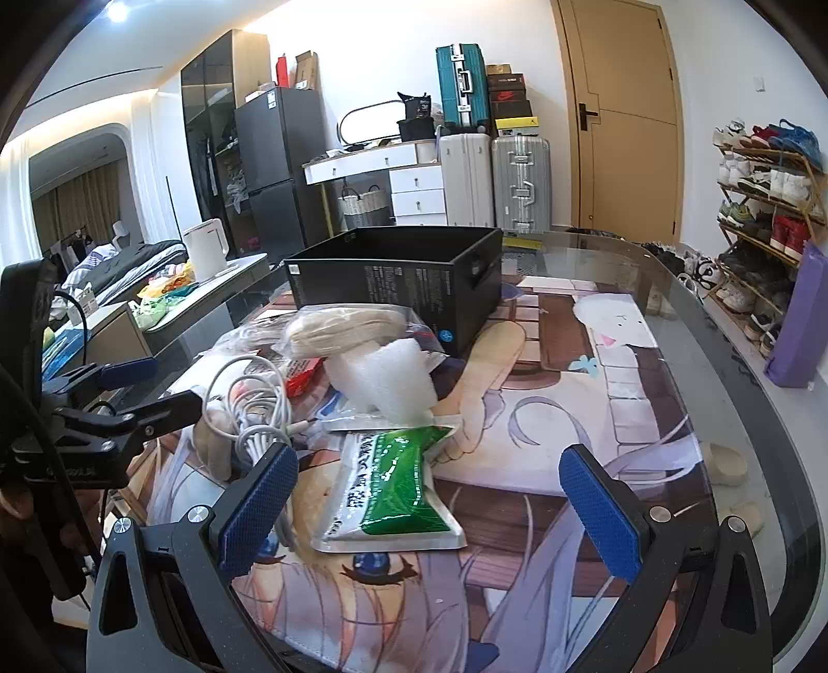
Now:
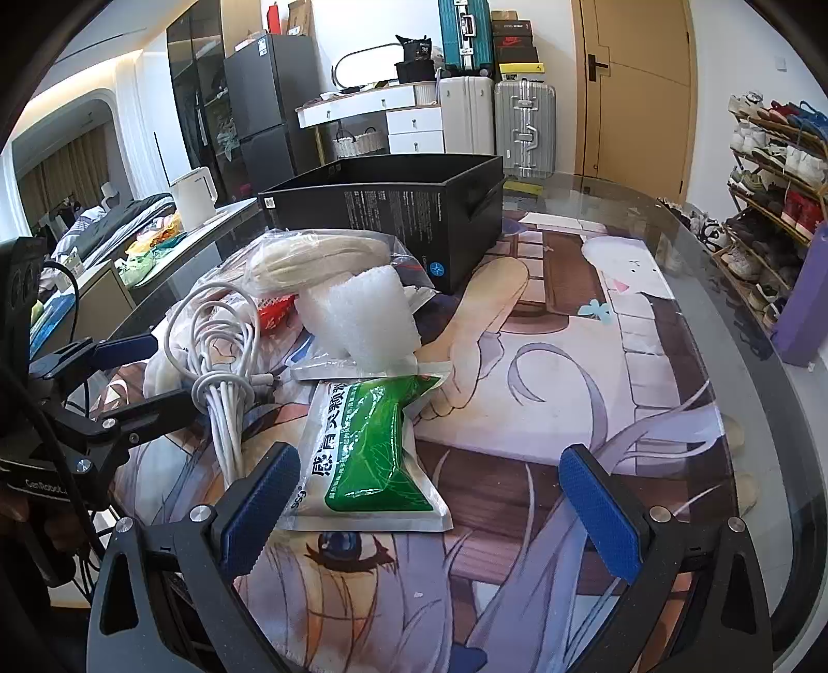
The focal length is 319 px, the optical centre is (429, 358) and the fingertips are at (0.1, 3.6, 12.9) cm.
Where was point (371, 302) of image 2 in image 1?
[400, 367]
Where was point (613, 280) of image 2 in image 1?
[601, 336]
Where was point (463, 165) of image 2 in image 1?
[467, 239]
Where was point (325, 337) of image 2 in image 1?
[354, 395]
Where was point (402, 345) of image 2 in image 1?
[423, 402]
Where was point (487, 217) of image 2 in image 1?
[488, 285]
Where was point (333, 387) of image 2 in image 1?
[361, 436]
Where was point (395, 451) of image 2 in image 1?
[419, 486]
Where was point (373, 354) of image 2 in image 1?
[400, 410]
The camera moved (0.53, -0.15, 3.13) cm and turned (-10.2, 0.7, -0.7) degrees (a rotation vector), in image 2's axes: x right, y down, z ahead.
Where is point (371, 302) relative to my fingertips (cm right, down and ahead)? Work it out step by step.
In image 1: (400, 367)
Lens distortion: small
With the camera's turn undone = (400, 367) rotated by (10.2, -0.7, 0.7) degrees = (396, 309)
Disparity in x = 396 - 371 = 25 px
Pixels from centre = 396 - 429 = -33 px
Depth = (focal length * move right - pixels from centre * move ahead) / disparity = (319 * 0.53 - (-33) * 3.13) / 25 = (169.07 - (-103.29)) / 25 = 272.36 / 25 = 10.9 cm
Right of the camera = (x - centre x) * depth / focal length = (371 - 429) * 10.9 / 319 = -2.0 cm
Down from the camera = (y - centre y) * depth / focal length = (302 - 358) * 10.9 / 319 = -1.9 cm
From the fingertips = (right, down, depth) - fingertips = (-2.0, -1.9, 10.9) - (0.1, 3.6, 12.9) = (-2.1, -5.5, -2.0) cm
Would the fingertips close on that exact spot? no
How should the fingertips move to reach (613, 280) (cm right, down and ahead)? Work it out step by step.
In image 1: (601, 336)
Lens distortion: too large to triangulate
Depth by eye: about 20.9 cm
Right of the camera: about 14.0 cm
Down from the camera: about -6.0 cm
From the fingertips = (right, down, depth) - fingertips = (14.0, -6.0, 20.9) - (0.1, 3.6, 12.9) = (13.9, -9.6, 8.0) cm
Would the fingertips close on that exact spot? no
